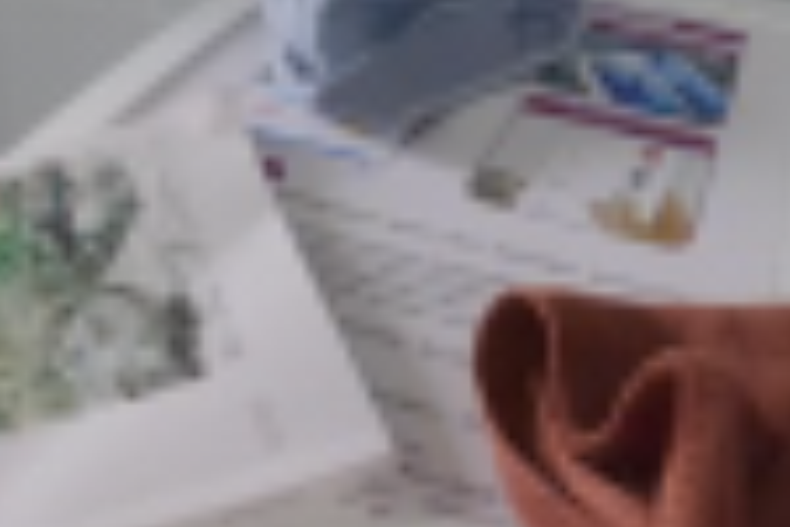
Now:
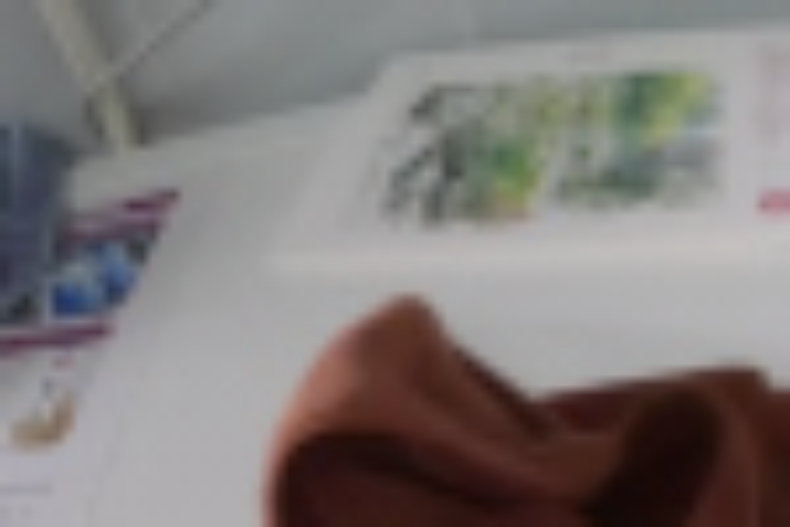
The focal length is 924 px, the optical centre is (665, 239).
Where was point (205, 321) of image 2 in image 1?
out of view
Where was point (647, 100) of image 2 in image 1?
out of view
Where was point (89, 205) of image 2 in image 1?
out of view
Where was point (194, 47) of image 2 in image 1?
out of view
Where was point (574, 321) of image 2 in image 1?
out of view
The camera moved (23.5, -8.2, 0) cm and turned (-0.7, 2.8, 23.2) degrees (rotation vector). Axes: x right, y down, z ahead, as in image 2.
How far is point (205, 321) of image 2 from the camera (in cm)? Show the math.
Match in image 1: out of view, so can't triangulate
Estimated depth ≈ 35.8 cm
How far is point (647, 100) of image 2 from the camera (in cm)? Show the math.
Match in image 1: out of view, so can't triangulate
Estimated depth ≈ 42.6 cm
